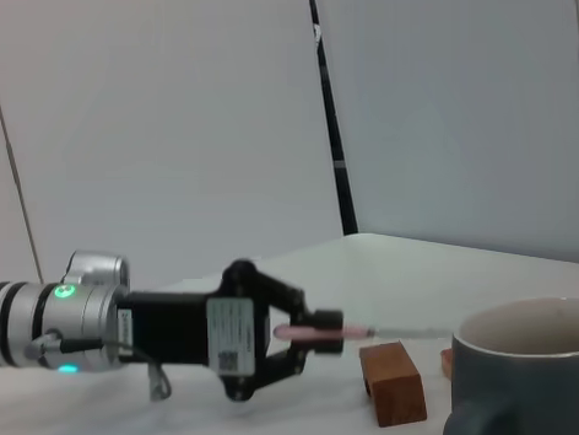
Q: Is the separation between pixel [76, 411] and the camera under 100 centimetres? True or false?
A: True
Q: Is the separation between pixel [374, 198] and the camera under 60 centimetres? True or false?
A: False
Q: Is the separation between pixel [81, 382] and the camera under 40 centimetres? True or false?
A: False
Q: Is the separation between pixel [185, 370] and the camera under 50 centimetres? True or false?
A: False
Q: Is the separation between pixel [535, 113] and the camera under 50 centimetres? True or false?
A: False
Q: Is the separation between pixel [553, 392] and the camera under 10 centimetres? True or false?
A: False
